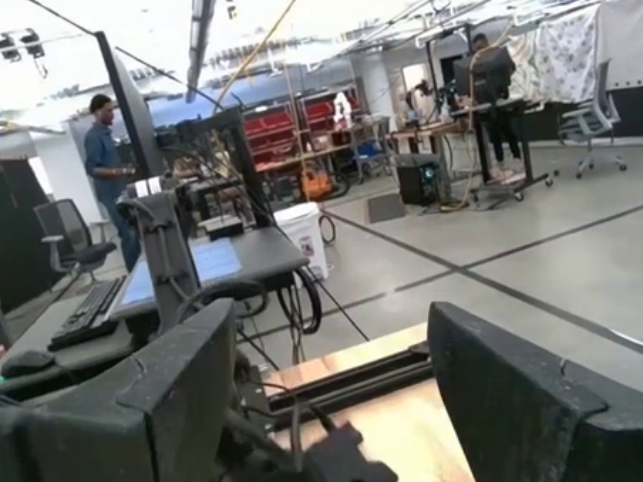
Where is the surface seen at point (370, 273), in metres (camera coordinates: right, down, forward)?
(0.395, 0.269, 3.827)

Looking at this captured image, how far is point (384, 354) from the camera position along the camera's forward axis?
0.832 metres

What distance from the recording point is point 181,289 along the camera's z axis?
1.431 ft

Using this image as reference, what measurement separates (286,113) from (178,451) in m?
6.090

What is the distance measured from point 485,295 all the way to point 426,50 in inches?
157.96

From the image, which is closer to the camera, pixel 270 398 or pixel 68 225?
pixel 270 398

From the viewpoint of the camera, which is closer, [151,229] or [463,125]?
[151,229]

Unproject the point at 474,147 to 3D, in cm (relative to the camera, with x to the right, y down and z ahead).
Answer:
(178.2, -110.2, 552.3)

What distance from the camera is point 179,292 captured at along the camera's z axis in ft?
1.422

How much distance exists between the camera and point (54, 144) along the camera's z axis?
15.544ft

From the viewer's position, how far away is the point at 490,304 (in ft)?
9.386

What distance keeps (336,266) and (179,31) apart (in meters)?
2.822

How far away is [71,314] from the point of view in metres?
1.177

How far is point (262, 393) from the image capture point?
2.434ft

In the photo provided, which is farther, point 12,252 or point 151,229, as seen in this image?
point 12,252

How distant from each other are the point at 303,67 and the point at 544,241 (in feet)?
11.652

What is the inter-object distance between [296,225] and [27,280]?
8.399 feet

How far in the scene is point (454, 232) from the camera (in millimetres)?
4396

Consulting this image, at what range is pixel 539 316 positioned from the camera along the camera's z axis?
2618 millimetres

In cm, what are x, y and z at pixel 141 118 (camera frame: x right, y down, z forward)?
(-39.1, -26.5, 97.2)

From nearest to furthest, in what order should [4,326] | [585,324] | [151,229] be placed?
[151,229] → [585,324] → [4,326]

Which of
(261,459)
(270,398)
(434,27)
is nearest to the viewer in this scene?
(261,459)

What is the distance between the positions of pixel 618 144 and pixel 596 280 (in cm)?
398.7
